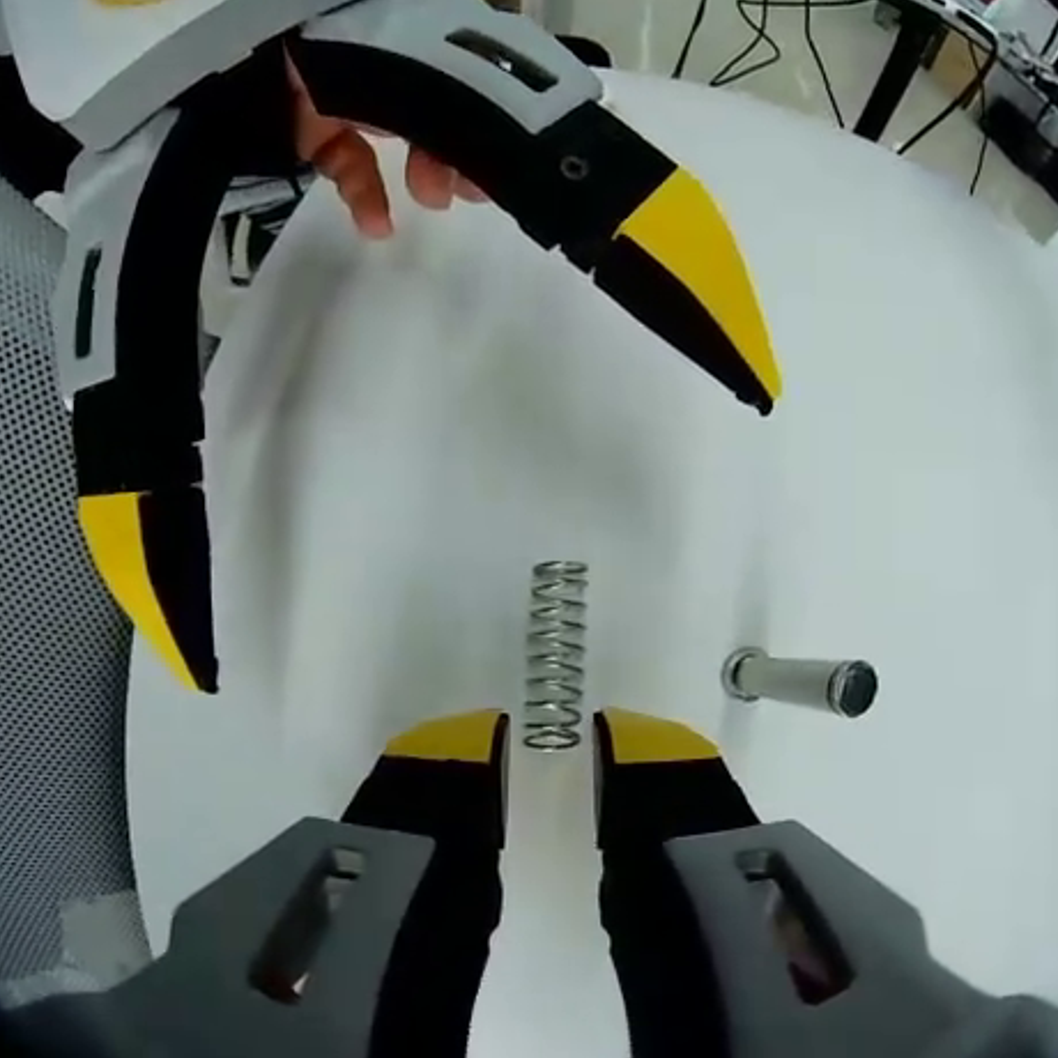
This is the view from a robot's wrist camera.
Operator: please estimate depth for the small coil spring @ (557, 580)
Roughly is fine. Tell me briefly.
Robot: Depth: 13 cm.
